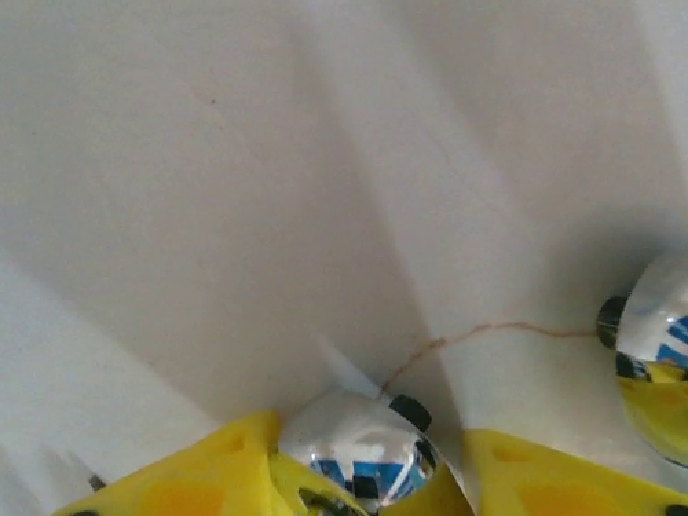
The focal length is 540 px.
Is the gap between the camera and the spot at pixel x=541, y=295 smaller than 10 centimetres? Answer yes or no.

yes

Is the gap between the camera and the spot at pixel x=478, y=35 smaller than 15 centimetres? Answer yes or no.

yes

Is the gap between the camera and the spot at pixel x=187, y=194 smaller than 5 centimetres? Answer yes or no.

no

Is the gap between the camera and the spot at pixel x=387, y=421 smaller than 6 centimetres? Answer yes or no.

no

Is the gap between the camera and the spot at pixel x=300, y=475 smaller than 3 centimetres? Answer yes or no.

no

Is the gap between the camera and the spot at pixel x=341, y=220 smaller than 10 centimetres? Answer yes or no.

yes

